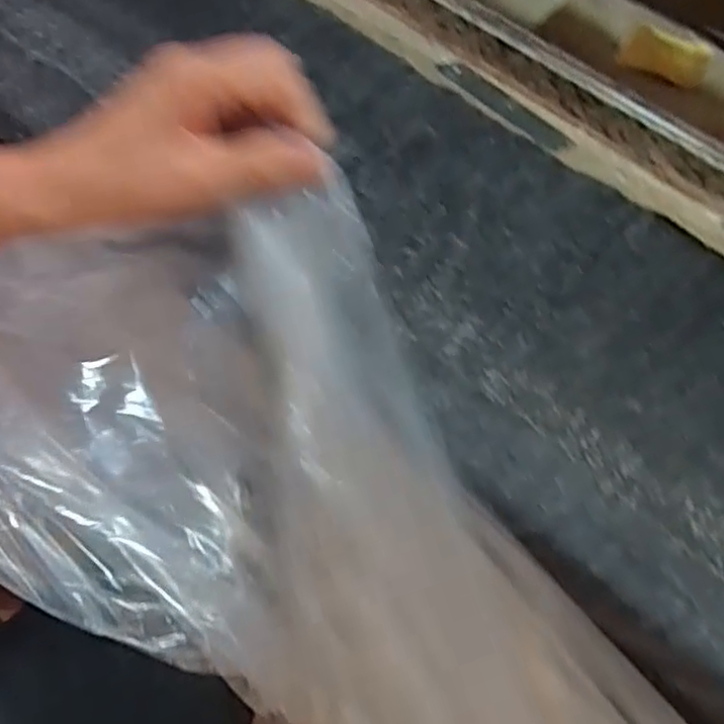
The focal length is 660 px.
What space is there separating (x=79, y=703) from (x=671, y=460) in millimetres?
384

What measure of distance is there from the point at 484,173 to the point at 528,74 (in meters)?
0.079

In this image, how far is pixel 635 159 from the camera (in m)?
0.404

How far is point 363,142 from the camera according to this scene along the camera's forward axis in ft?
1.280

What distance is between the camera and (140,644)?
380 mm

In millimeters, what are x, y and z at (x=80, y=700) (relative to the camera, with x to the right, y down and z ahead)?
(-181, 215, 430)

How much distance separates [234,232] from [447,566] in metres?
0.221

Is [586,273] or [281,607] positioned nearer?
[586,273]

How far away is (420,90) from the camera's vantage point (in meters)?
0.413

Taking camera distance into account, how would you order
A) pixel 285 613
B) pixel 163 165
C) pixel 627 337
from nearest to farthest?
pixel 163 165, pixel 627 337, pixel 285 613

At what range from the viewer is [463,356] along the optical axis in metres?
0.345

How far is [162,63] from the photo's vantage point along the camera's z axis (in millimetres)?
281

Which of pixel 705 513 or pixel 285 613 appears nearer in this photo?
pixel 705 513

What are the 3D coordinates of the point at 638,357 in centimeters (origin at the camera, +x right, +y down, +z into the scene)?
(14.3, -0.3, 35.3)

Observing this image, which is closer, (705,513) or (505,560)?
(705,513)

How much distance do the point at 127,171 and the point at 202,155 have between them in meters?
0.034

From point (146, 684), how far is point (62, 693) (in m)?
0.052

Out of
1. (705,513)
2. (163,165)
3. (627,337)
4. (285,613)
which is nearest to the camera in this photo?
(163,165)

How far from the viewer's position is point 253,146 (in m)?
0.298

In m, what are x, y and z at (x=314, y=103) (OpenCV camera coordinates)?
(-0.022, -0.120, 0.300)

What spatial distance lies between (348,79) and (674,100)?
205 mm

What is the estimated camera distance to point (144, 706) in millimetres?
437

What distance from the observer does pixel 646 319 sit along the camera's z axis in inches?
14.20
